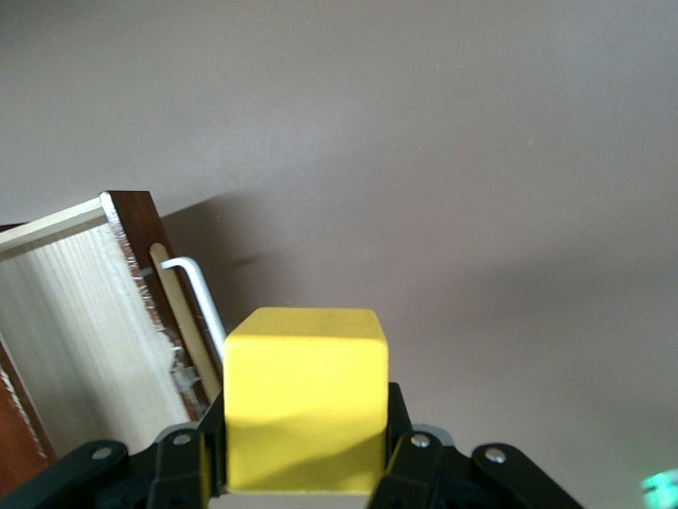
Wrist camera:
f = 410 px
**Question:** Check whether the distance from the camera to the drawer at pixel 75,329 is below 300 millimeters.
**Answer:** No.

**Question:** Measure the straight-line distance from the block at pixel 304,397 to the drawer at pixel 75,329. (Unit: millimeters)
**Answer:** ~466 millimeters.

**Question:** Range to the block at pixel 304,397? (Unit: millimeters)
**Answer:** ~128 millimeters.

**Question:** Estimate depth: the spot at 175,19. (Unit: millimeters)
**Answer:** ~525 millimeters.

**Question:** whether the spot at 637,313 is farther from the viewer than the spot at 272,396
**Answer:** Yes.

